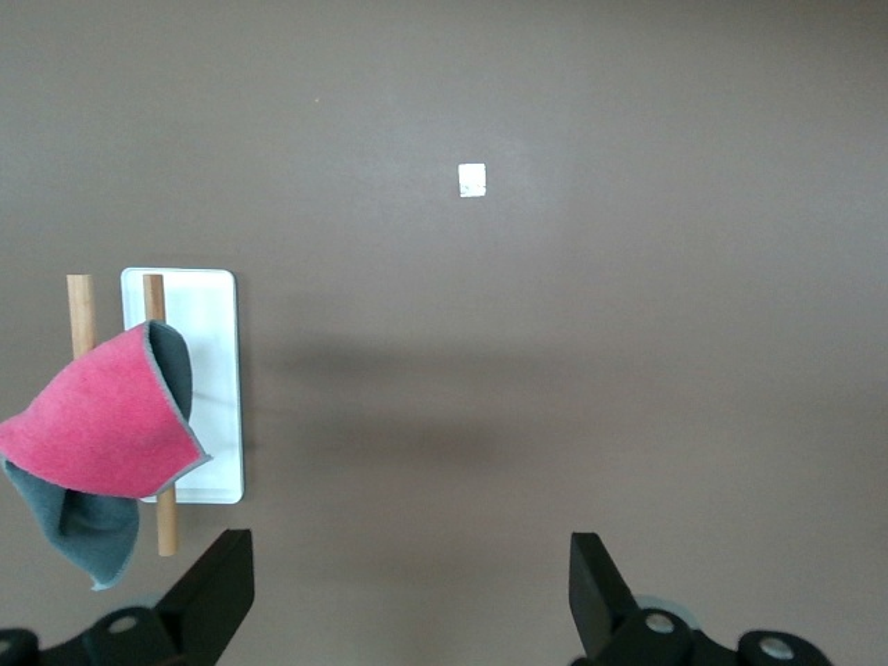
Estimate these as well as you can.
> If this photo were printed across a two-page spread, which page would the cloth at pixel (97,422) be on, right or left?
Left
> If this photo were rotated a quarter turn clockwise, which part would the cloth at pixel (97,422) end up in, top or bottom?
Top
